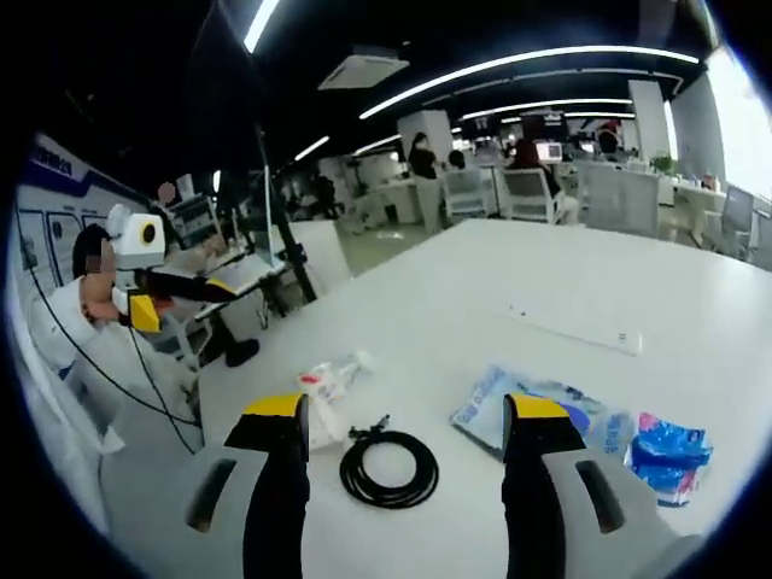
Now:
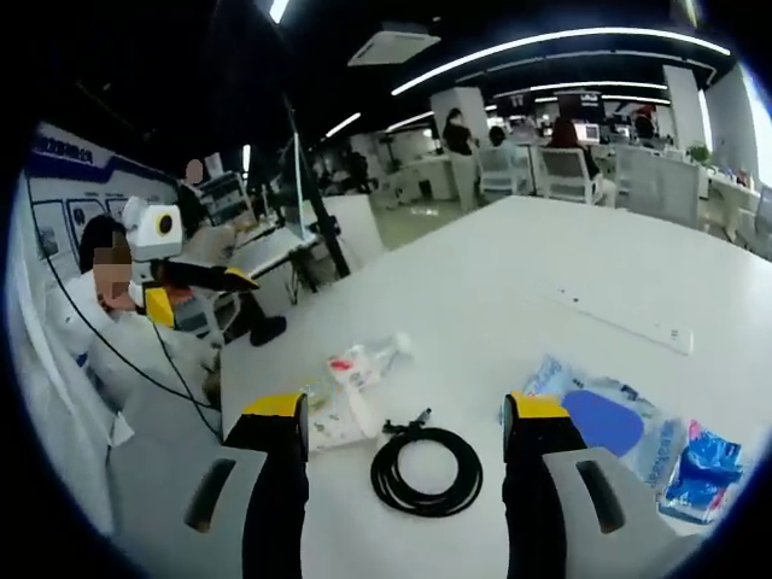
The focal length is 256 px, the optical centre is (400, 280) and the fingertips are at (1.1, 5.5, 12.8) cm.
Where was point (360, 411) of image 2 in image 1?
[328, 420]
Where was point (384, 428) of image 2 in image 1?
[349, 434]
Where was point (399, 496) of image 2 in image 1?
[366, 491]
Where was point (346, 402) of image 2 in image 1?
[316, 412]
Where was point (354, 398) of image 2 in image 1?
[322, 409]
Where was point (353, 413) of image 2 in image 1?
[323, 421]
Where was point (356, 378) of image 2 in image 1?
[323, 391]
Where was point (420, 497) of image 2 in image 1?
[383, 491]
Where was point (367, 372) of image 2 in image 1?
[332, 385]
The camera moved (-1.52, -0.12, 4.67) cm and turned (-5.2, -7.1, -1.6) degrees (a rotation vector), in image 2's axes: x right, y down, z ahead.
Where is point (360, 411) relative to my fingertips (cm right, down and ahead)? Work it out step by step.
Match in image 1: (328, 420)
Lens distortion: too large to triangulate
Estimated depth ≈ 25.9 cm
Right of the camera ≈ -4.6 cm
Down from the camera ≈ 14.8 cm
Offset = (right, down, depth) - fingertips = (-4.6, 14.8, 25.9) - (1.1, 5.5, 12.8) = (-5.7, 9.3, 13.1) cm
Between the fingers? no
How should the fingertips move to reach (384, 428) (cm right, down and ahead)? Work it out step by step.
Match in image 1: (349, 434)
Lens distortion: too large to triangulate
Estimated depth ≈ 25.8 cm
Right of the camera ≈ -1.9 cm
Down from the camera ≈ 17.0 cm
Offset = (right, down, depth) - fingertips = (-1.9, 17.0, 25.8) - (1.1, 5.5, 12.8) = (-3.0, 11.5, 13.0) cm
Between the fingers? no
